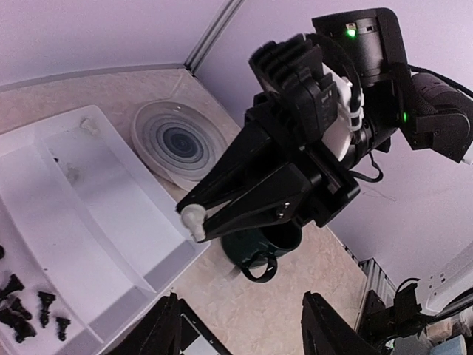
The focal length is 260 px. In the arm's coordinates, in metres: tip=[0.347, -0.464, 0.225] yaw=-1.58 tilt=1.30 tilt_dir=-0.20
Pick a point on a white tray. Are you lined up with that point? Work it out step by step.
White tray: at (94, 236)
Spot straight below the gripper: (127, 346)
Error right in the image ≈ -0.065 m
Error up in the image ≈ 0.112 m
Image right, in the arm's axes = (cos(yaw), sin(yaw)) = (cos(-1.58), sin(-1.58)) = (-0.009, -1.000)
Image up, in the arm's axes = (-sin(yaw), cos(yaw)) = (1.000, -0.009)
Move = error right · image right + error up · image up = -0.065 · (-0.009, -1.000) + 0.112 · (1.000, -0.009) = (0.113, 0.064) m
New position = tip + move = (0.347, -0.464) + (0.113, 0.064) = (0.460, -0.400) m
Length of the move = √(0.113² + 0.064²) = 0.130 m
Lined up (within 0.02 m)? 0.130 ≥ 0.02, so no
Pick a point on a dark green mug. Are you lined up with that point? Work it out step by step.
Dark green mug: at (250, 248)
Spot straight below the gripper: (127, 346)
Error right in the image ≈ 0.125 m
Error up in the image ≈ 0.142 m
Image right, in the arm's axes = (cos(yaw), sin(yaw)) = (cos(-1.58), sin(-1.58)) = (-0.009, -1.000)
Image up, in the arm's axes = (-sin(yaw), cos(yaw)) = (1.000, -0.009)
Move = error right · image right + error up · image up = 0.125 · (-0.009, -1.000) + 0.142 · (1.000, -0.009) = (0.141, -0.126) m
New position = tip + move = (0.347, -0.464) + (0.141, -0.126) = (0.488, -0.590) m
Length of the move = √(0.141² + (-0.126)²) = 0.189 m
Lined up (within 0.02 m)? 0.189 ≥ 0.02, so no
